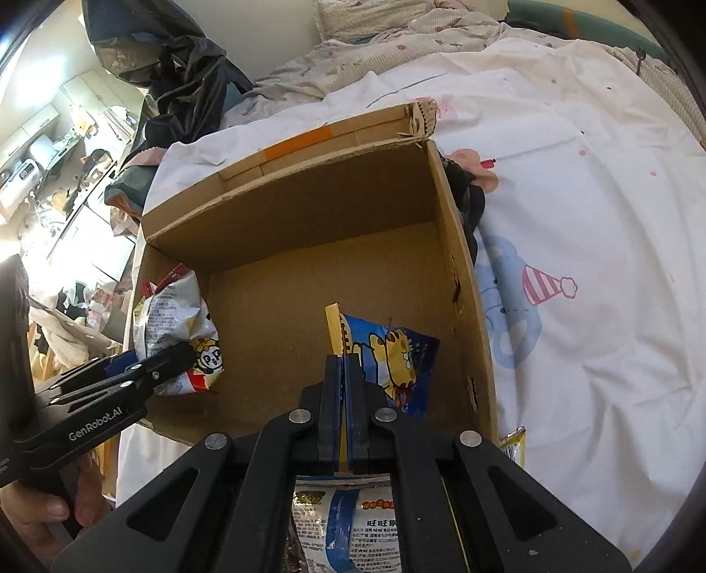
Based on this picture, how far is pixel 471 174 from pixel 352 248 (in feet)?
0.510

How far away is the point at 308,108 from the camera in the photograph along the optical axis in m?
0.613

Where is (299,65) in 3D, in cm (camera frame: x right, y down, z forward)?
(-18.8, -101.2, 88.3)

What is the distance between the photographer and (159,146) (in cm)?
47.1

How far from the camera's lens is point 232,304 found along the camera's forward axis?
0.288 meters

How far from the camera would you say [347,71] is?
570 millimetres

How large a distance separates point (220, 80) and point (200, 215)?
2.155 feet

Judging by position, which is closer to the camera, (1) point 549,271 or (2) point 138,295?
(1) point 549,271

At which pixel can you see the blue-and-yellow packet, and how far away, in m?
(397, 353), 0.157 m

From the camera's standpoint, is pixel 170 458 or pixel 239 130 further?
pixel 239 130

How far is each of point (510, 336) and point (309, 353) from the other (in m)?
0.173

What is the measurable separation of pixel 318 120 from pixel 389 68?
26.7 centimetres

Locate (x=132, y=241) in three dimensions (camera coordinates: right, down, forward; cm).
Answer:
(-215.6, -53.5, 215.2)

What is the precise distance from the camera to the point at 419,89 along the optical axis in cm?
42.9

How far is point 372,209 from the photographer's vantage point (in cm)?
21.6

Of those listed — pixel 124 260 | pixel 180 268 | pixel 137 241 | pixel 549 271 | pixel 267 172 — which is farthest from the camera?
pixel 124 260

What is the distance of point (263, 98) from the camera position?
2.355 feet

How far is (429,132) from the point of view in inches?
5.65
